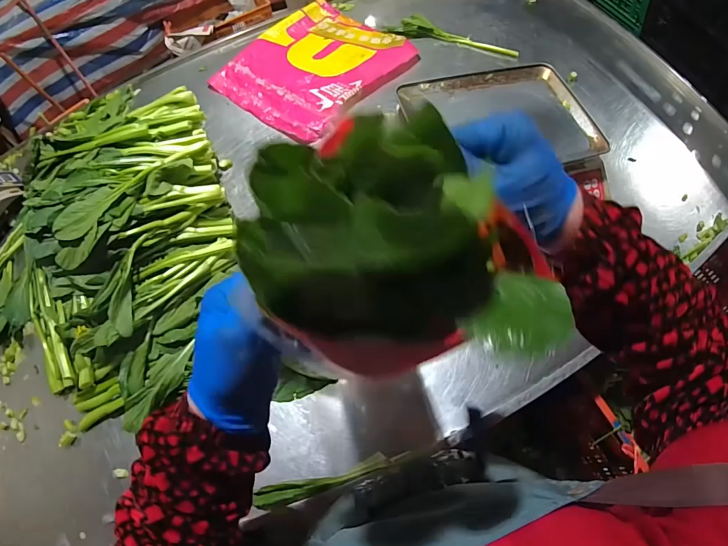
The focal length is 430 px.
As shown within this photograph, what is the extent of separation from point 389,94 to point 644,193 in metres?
0.539

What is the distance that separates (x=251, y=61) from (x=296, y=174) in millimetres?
898

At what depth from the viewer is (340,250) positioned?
5.50 inches

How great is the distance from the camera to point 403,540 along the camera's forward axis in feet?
0.830

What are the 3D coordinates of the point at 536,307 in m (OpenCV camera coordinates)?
(0.067, 0.014, 0.157)

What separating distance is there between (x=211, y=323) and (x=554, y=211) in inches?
8.39

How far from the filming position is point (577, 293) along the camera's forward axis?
0.253m

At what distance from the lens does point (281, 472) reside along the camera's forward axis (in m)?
0.537

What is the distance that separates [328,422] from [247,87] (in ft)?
2.304

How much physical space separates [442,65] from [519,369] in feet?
2.060

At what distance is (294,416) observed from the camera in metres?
0.567

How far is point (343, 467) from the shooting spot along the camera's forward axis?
545 mm

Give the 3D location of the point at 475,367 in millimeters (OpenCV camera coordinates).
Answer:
(159, 134, 581)

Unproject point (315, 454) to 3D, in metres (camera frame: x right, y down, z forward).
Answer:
(-0.060, 0.249, 0.546)

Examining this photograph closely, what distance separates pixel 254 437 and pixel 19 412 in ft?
2.009

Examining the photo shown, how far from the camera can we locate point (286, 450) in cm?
54.7

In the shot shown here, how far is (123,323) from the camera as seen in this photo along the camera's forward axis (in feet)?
1.811

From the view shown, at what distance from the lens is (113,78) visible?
1881 millimetres
